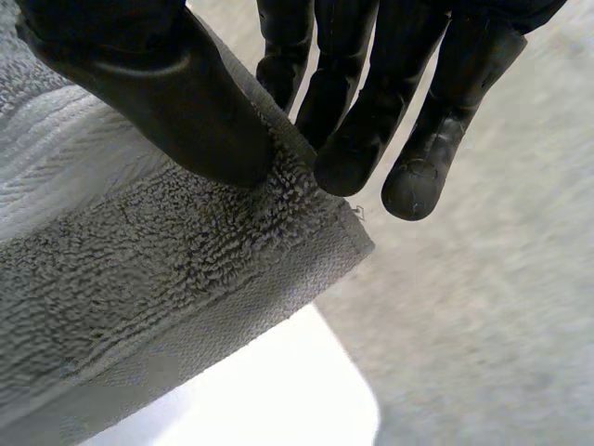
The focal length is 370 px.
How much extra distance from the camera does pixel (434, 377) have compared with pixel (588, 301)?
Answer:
Roughly 0.118m farther from the camera.
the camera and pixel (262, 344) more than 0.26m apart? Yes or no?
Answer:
yes
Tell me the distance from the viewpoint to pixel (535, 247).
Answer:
Looks like 0.550m.
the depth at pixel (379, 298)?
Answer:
Around 0.670m.
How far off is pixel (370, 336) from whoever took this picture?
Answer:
0.689m from the camera.
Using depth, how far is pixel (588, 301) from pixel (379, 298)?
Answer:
Somewhere around 0.311m.
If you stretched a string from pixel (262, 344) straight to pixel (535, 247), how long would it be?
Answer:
About 0.439m apart.
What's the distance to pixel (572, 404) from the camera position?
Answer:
Estimated at 0.565m.
